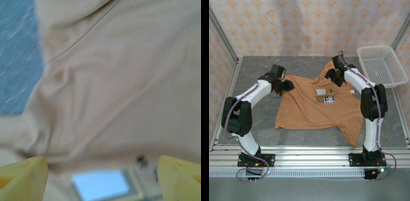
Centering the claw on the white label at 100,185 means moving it 0.2 cm to the left and 9.5 cm down.
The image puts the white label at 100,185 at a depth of 18.7 cm.
